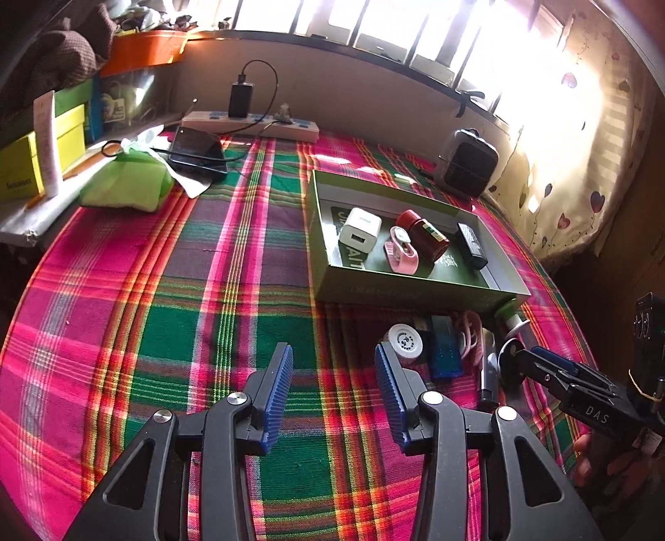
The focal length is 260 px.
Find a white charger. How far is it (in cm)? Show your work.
Pixel: (360, 230)
Opposite edges: (345, 223), (376, 237)
Apparent size = √((376 - 345)² + (237 - 223)²) = 34 px
True size ≈ 3.1 cm
Depth = focal length · true size / apparent size = 260 · 3.1 / 34 = 23.7 cm
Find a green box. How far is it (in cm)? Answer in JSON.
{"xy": [399, 287], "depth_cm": 17.8}
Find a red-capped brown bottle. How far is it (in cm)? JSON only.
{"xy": [423, 234], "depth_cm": 24.1}
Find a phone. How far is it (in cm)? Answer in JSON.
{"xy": [195, 148], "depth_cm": 25.8}
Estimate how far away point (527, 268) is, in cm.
35.8
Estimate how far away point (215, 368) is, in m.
0.131
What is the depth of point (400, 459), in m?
0.121
